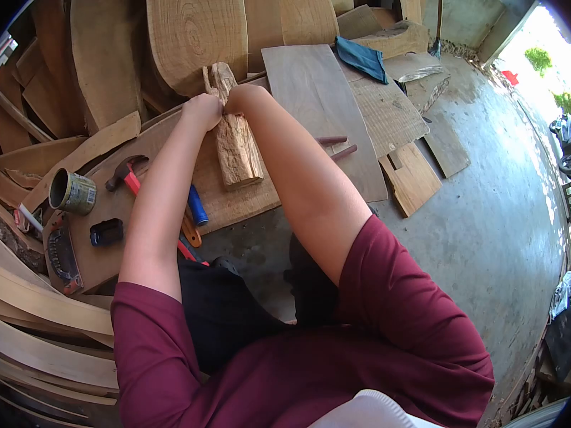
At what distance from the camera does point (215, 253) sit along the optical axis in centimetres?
71.1

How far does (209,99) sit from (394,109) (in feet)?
1.54

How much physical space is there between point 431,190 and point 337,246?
0.81m

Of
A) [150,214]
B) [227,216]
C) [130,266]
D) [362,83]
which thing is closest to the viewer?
[130,266]

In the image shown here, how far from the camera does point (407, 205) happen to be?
0.75m

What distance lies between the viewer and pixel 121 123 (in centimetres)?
42.8

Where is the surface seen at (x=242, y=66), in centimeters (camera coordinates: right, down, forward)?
(-11.8, -41.4, 50.7)

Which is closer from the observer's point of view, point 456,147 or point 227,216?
point 227,216

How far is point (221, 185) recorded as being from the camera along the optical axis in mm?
436

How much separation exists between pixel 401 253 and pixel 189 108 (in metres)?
0.39

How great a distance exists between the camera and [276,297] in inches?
28.13

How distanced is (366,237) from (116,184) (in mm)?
535

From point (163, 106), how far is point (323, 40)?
1.884ft

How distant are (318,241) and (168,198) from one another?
0.19 m

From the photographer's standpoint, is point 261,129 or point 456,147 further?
point 456,147

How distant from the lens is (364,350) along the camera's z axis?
192 millimetres

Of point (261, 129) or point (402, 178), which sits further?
point (402, 178)

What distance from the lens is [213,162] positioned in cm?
44.4

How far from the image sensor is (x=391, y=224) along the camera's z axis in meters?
0.76

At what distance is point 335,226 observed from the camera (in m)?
0.20

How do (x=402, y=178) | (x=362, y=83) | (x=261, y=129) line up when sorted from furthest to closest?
(x=402, y=178), (x=362, y=83), (x=261, y=129)

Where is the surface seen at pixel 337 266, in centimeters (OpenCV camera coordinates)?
(5.0, 4.9, 20.1)

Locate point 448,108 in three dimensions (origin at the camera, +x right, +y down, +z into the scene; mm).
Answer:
(955, -627, 913)
